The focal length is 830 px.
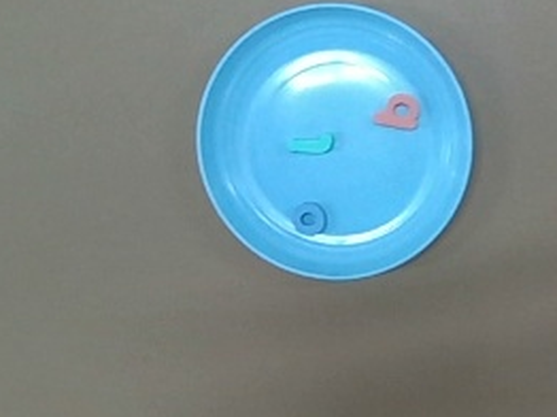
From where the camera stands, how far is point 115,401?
67.9 centimetres

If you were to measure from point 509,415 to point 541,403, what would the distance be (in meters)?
0.027

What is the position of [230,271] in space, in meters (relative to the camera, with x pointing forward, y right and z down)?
(0.647, -0.035, 0.048)

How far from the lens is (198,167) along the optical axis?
63.9 centimetres

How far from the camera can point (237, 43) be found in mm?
596

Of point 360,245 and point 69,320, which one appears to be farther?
point 69,320

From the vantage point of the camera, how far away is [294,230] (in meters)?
0.625

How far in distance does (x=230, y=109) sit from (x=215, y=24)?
0.063m

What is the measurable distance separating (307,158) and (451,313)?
161mm

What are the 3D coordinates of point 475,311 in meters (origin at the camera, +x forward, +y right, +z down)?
(0.616, 0.150, 0.079)

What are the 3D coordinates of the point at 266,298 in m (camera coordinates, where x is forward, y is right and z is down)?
(0.645, -0.007, 0.070)

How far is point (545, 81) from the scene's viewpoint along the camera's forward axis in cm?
58.1

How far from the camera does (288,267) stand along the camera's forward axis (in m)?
0.618

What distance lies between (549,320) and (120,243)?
33.4cm

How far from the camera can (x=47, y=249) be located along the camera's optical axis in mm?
670

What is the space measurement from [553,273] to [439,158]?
12.4 cm

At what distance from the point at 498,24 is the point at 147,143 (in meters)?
0.274

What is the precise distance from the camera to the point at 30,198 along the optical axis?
666 mm

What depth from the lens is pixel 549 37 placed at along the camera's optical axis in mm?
576
